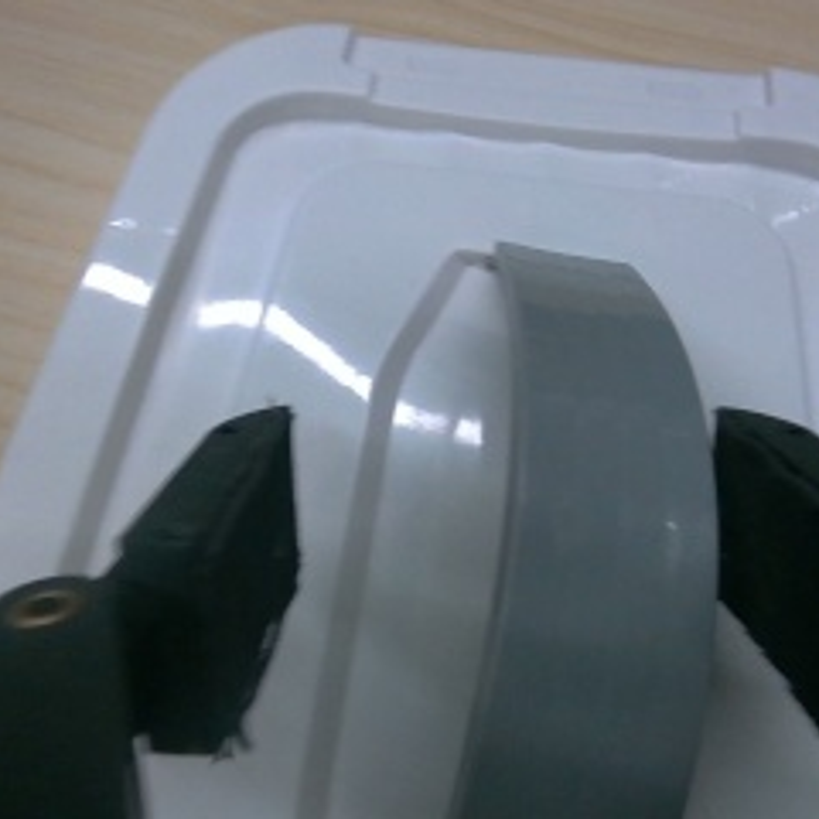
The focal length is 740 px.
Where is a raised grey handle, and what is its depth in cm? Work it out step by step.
Pixel: (588, 513)
Opposite edges: (505, 532), (712, 546)
Size in the image = sqrt((712 - 505)**2 + (546 - 532)**2) = 207 px
True size ~ 2.2 cm
Distance from the camera = focal length * true size / size in the image = 740 * 2.2 / 207 = 7.9 cm
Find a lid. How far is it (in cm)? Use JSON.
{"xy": [230, 220], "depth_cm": 15.8}
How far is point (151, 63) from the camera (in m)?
0.179
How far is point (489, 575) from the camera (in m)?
0.128
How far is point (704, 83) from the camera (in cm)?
16.3
